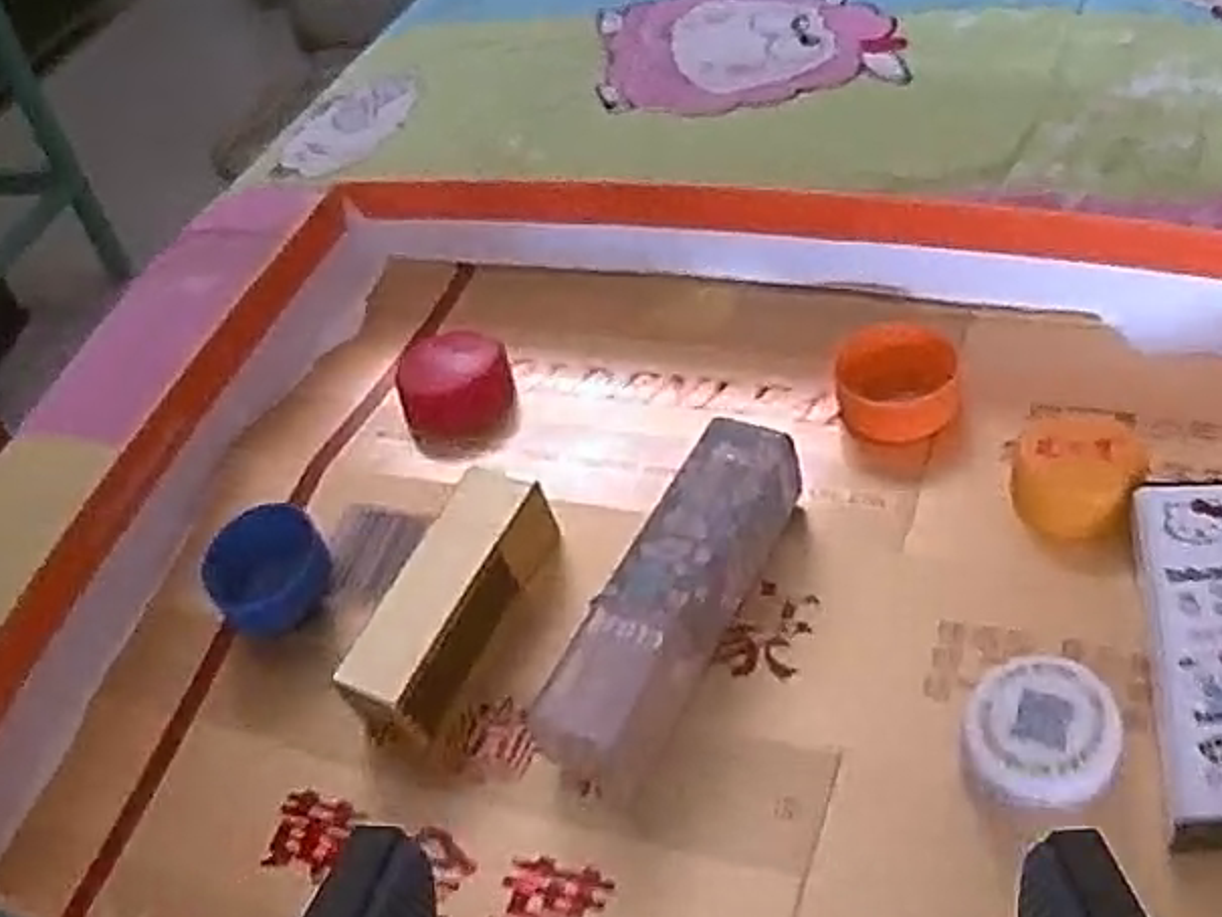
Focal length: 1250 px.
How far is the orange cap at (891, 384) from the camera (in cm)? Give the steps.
Physical span: about 3.0 cm
Endpoints: (835, 384), (960, 384)
Apparent span = 960 - 835 = 125 px
Distance = focal length * physical span / apparent span = 1250 * 3.0 / 125 = 30.0 cm
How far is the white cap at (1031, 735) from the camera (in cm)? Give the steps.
Physical span: about 2.9 cm
Endpoints: (962, 735), (1122, 735)
Apparent span = 1122 - 962 = 160 px
Distance = focal length * physical span / apparent span = 1250 * 2.9 / 160 = 22.7 cm
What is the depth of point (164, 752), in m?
0.261
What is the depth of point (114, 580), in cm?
28.2
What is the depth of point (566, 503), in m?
0.284
